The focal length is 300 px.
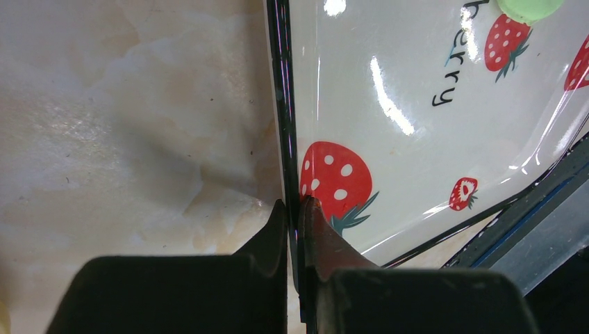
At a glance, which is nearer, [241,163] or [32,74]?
[32,74]

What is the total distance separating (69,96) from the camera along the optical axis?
8.8cm

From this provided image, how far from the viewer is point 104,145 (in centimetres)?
10.0

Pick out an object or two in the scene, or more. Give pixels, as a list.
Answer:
- wrapper [528,8]

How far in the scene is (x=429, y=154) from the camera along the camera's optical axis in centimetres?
18.9

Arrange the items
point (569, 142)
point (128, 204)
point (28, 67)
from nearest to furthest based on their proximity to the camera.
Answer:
point (28, 67) → point (128, 204) → point (569, 142)

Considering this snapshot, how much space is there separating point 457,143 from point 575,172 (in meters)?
0.269

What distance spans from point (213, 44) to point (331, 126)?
6.3 cm

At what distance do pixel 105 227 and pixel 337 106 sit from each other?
0.108 m

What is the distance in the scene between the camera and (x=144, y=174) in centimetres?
11.2

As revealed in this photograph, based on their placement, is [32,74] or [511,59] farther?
[511,59]

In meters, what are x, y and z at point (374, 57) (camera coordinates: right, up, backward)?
(0.032, 0.047, -0.128)

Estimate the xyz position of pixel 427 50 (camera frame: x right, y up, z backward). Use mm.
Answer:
(60, 54, -140)

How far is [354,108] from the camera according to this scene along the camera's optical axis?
0.458 ft

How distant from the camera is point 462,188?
0.236 meters

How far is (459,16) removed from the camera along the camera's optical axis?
0.136m

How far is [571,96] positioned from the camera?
0.233m
